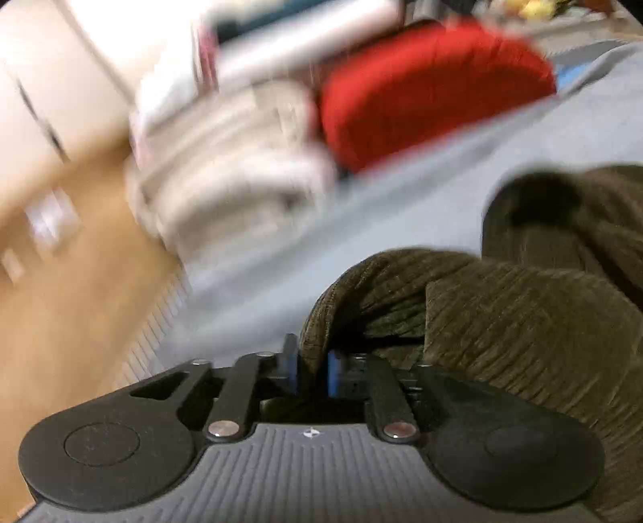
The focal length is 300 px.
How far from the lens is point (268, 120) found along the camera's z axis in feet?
2.03

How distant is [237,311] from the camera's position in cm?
52.1

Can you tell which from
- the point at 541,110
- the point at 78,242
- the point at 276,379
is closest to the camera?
the point at 276,379

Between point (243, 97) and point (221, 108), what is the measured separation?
64 mm

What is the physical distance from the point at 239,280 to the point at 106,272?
1.336ft

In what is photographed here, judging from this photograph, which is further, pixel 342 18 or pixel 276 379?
pixel 342 18

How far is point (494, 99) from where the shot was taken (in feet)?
1.57

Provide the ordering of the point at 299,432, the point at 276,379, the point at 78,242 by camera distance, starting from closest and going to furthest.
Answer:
the point at 299,432 → the point at 276,379 → the point at 78,242

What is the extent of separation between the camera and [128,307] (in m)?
0.69

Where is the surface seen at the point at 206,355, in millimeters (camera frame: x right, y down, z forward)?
(-192, 153, 492)

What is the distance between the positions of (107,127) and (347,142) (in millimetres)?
910

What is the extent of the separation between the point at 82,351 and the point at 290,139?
68.6 cm

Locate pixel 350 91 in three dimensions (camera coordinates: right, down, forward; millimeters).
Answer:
(70, -350, 516)

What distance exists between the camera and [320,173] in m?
0.61

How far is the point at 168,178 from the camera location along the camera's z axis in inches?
29.15

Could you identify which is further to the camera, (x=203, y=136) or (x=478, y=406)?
(x=203, y=136)

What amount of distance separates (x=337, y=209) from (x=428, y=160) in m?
0.20

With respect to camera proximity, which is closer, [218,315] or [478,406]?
[478,406]

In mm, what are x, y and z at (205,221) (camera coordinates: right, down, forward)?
(-293, -126, 761)

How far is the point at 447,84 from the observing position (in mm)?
480

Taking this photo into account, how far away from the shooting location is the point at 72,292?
549mm

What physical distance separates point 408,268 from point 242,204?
0.65 metres

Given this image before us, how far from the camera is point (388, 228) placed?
17.19 inches
